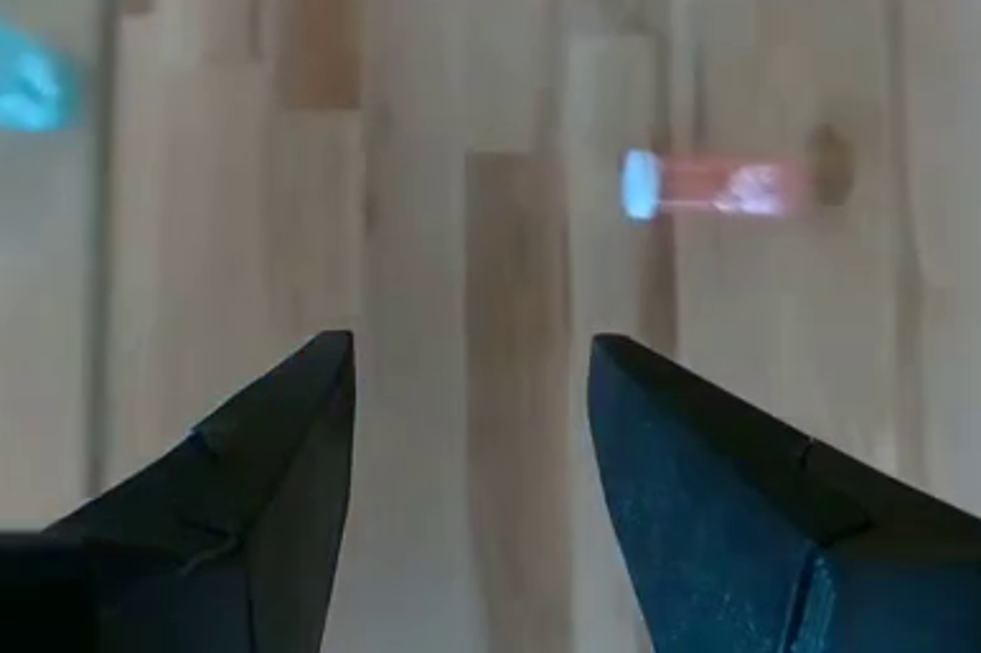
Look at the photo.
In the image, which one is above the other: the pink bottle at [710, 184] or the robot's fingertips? the pink bottle at [710, 184]
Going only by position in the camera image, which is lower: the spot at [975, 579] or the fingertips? the spot at [975, 579]
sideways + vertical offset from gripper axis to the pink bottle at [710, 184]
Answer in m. 0.113 metres right and 0.043 metres down
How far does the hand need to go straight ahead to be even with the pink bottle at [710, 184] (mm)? about 232 millimetres
